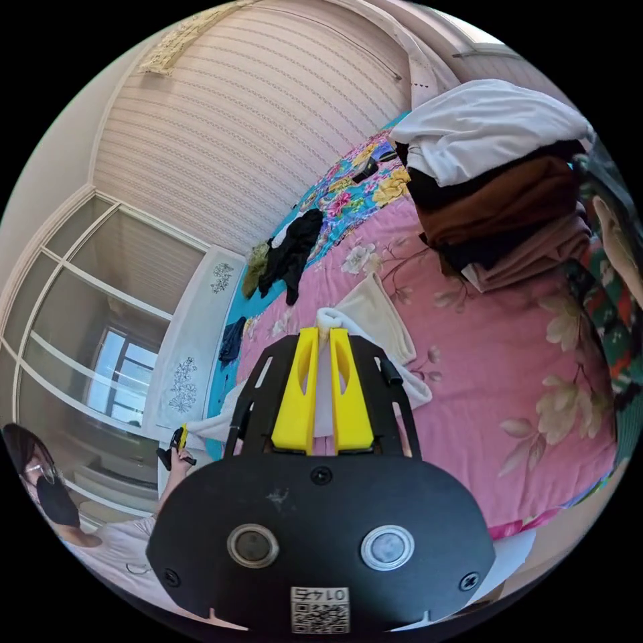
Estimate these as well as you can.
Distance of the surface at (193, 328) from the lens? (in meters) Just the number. 1.175
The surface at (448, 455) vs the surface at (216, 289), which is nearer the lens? surface at (448, 455)
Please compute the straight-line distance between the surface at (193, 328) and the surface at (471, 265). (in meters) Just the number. 1.492
